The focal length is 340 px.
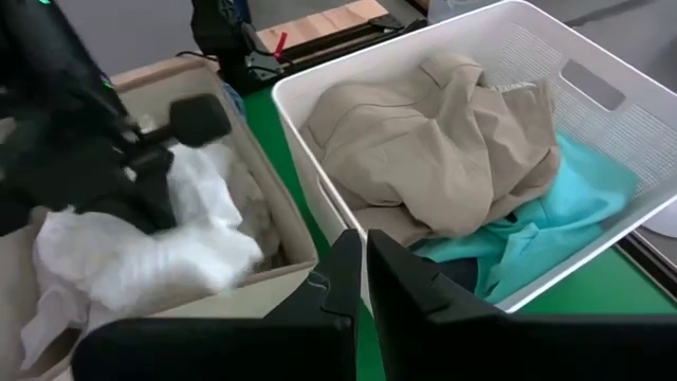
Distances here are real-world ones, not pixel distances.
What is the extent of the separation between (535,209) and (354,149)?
0.655ft

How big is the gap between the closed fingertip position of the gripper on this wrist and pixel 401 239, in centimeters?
23.2

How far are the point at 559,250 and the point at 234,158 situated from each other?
345mm

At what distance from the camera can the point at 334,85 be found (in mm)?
393

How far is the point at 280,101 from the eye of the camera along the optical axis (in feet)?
1.197

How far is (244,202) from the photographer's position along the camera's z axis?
1.243 feet

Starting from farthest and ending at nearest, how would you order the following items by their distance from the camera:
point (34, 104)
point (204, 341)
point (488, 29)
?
1. point (488, 29)
2. point (34, 104)
3. point (204, 341)

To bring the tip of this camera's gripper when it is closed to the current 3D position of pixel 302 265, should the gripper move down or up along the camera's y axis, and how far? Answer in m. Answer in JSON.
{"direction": "down", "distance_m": 0.040}

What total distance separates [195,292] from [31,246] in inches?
10.09

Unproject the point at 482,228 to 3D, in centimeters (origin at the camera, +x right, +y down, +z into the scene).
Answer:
(15.8, 4.0, 36.9)

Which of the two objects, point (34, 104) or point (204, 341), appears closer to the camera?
point (204, 341)

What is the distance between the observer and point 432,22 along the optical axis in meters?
2.264

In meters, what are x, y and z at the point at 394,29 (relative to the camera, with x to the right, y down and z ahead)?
(0.125, -0.353, 0.747)

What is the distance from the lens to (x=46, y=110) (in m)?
0.222

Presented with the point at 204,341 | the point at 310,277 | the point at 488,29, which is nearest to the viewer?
the point at 204,341

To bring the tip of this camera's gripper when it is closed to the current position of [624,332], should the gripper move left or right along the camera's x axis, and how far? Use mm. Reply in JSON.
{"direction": "right", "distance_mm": 19}

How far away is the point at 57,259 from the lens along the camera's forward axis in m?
0.334

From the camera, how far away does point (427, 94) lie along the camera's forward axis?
38.8cm

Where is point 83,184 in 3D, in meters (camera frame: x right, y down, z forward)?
(-0.161, -0.004, 0.216)

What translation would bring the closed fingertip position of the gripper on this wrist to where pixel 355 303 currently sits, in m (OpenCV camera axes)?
(-0.007, 0.002, -0.047)

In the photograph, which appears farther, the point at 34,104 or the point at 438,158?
the point at 438,158

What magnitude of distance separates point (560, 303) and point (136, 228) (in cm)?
47.4

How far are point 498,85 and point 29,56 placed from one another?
543mm

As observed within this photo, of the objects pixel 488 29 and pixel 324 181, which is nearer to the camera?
pixel 324 181

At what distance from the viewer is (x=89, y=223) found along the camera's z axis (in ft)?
1.050

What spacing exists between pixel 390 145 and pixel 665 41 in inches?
113.71

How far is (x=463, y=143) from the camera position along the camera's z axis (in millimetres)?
349
